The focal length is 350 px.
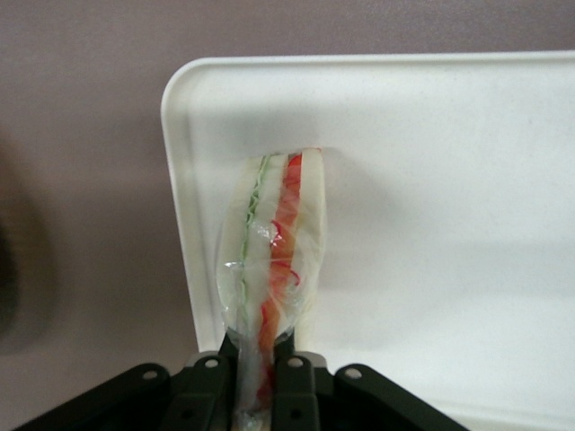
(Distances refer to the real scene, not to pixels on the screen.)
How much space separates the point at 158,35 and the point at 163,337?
0.237 m

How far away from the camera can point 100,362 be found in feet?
1.092

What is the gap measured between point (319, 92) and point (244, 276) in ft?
0.398

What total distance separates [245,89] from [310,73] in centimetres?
4.0

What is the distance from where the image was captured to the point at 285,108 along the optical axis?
21.0cm

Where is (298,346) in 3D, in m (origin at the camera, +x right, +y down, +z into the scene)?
(0.004, 0.052, 0.144)

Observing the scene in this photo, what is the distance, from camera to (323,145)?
8.43 inches

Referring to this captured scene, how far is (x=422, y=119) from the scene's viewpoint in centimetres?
20.0

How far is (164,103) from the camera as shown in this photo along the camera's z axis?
0.214 metres

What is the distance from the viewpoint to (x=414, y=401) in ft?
0.316

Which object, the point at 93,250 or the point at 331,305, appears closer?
the point at 331,305

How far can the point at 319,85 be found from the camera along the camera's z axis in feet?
0.662

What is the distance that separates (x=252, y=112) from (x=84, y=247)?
181 millimetres

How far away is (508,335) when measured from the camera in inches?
9.58

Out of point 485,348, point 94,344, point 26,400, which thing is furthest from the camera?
point 26,400

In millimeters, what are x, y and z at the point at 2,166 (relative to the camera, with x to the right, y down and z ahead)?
(-220, -41, 265)

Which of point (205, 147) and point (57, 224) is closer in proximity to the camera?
point (205, 147)

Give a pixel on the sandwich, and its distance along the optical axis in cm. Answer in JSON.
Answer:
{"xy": [274, 260], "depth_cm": 14.2}
